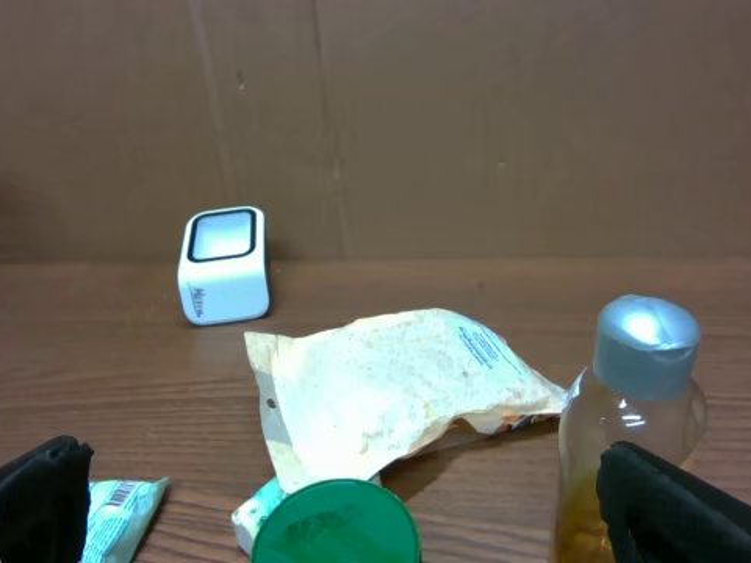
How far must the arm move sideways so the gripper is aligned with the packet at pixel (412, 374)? right: 0.037m
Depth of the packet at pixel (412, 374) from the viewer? 0.349m
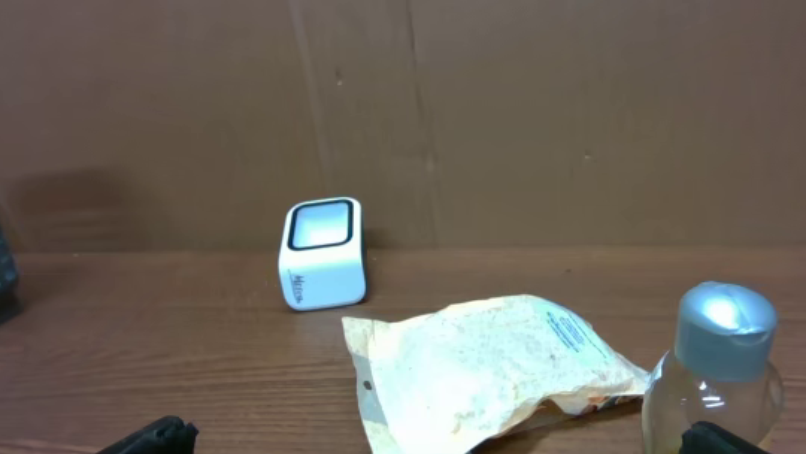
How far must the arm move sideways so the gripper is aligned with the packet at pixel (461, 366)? right: 0.008m
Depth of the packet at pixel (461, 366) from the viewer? 0.340m
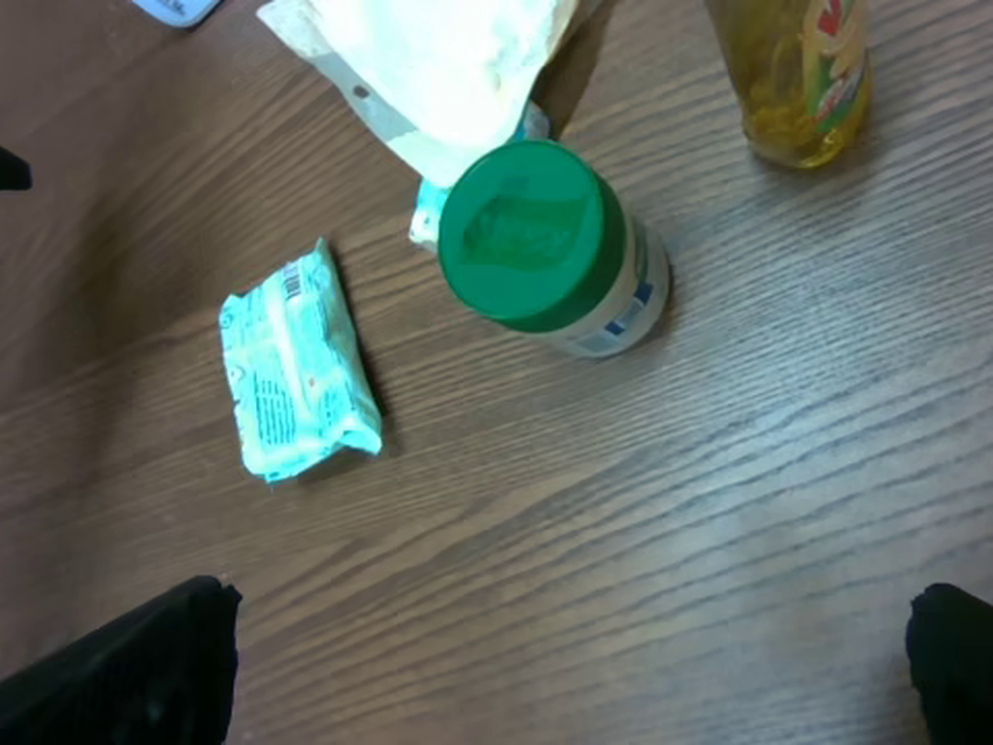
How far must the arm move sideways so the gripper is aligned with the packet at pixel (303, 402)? left: 0.147m
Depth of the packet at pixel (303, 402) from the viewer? 0.340m
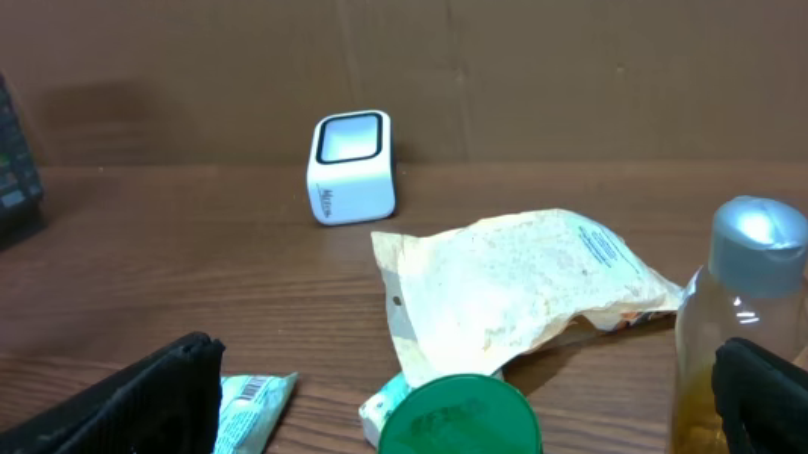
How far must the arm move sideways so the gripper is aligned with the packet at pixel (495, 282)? right: 0.010m
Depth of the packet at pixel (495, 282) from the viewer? 0.340m
